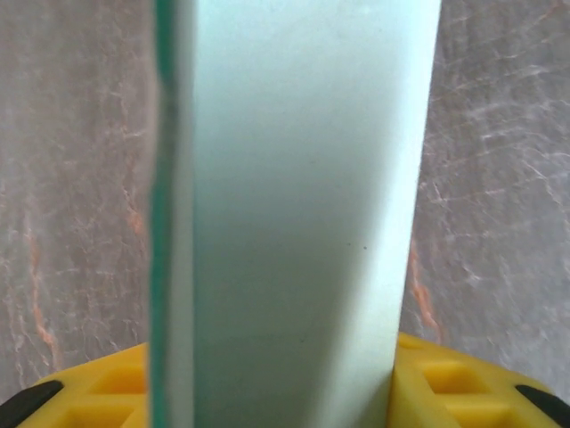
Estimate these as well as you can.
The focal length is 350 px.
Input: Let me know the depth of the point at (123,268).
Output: It's 0.233 metres away.
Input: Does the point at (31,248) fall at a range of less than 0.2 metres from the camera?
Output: No
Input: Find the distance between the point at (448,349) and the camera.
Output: 0.077 metres or so.
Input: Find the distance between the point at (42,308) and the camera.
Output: 0.256 metres.
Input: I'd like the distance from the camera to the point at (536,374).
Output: The point at (536,374) sits about 0.152 metres away.
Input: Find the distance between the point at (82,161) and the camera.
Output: Somewhere near 0.254 metres.
